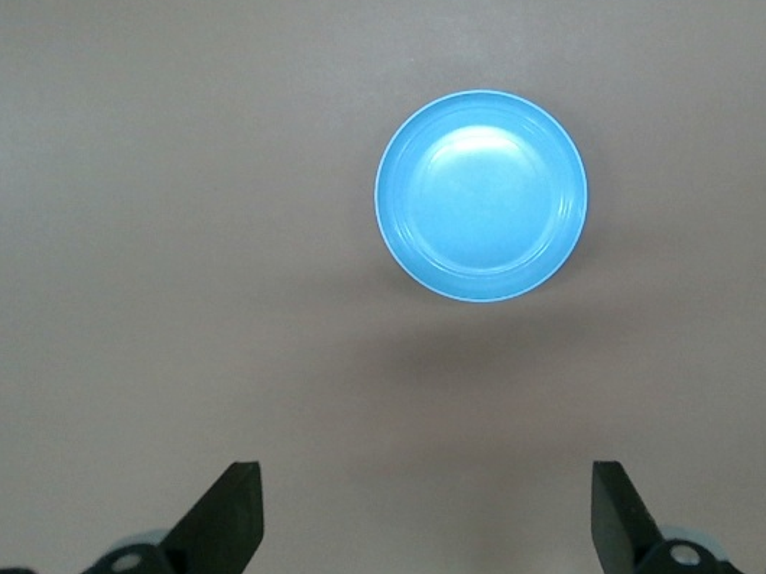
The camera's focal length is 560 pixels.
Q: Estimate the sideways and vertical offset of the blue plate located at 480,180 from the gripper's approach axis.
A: 2.5 centimetres to the right; 10.8 centimetres up.
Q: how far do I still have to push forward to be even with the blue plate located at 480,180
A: Approx. 38.3 centimetres.
